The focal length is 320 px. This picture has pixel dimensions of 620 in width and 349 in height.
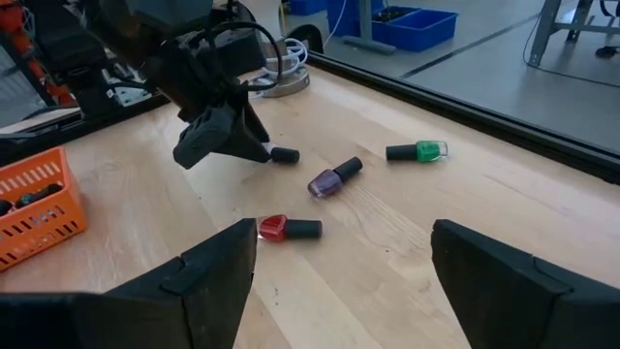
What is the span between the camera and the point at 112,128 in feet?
1.709

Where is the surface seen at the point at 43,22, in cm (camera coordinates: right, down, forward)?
(-36.0, -20.4, 41.5)

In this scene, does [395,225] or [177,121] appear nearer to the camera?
[395,225]

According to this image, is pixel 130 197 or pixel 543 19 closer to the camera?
pixel 130 197

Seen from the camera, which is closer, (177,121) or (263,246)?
(263,246)

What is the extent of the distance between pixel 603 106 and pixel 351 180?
7.081 feet

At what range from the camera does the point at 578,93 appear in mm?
1864

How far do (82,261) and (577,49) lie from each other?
3.142 metres

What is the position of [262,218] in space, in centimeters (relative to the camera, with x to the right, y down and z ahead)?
(-4.7, 4.2, 29.8)

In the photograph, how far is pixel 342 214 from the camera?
0.292 meters

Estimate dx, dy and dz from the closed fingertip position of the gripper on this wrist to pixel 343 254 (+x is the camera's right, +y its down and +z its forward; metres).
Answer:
(0.015, 0.047, 0.149)

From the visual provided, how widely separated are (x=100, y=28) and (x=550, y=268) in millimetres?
322

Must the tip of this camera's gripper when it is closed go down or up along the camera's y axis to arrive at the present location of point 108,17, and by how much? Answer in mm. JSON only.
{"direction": "up", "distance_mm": 137}

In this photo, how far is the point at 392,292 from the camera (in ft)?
0.742

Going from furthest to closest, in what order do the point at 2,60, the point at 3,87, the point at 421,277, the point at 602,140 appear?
1. the point at 3,87
2. the point at 2,60
3. the point at 602,140
4. the point at 421,277

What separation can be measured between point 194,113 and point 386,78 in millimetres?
289

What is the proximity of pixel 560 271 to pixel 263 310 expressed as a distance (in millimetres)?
203

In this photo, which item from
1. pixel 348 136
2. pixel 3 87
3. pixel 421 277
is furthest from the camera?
pixel 3 87

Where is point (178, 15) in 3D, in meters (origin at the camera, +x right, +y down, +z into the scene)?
(-0.093, -0.111, 0.217)

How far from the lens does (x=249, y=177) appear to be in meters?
0.357

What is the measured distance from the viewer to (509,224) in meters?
0.255

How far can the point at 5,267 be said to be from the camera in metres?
0.297

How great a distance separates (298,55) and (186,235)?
1.146 feet

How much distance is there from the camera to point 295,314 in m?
0.225

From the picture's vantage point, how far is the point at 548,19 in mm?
2076

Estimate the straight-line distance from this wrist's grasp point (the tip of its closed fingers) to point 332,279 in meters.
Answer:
0.146

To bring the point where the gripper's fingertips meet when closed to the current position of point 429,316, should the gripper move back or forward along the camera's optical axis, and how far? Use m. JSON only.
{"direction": "forward", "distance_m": 0.100}
